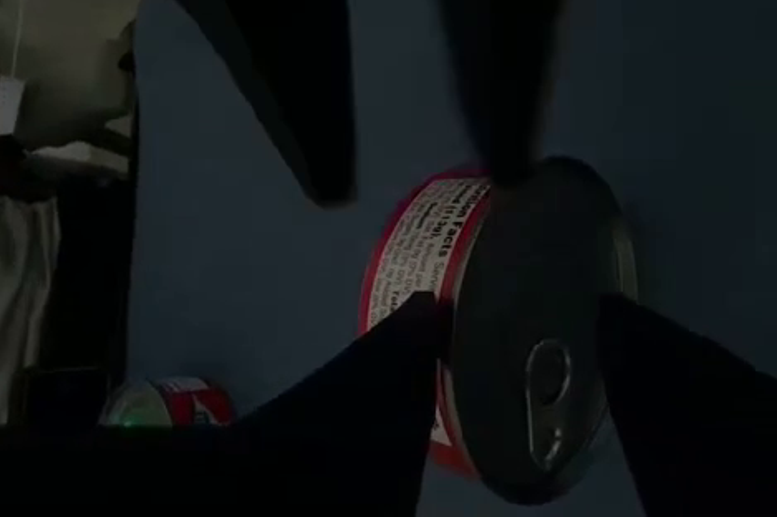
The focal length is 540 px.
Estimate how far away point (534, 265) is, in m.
0.123
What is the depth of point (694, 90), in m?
0.168
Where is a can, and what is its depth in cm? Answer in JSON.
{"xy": [517, 252], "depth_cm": 11.9}
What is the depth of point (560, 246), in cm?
12.9
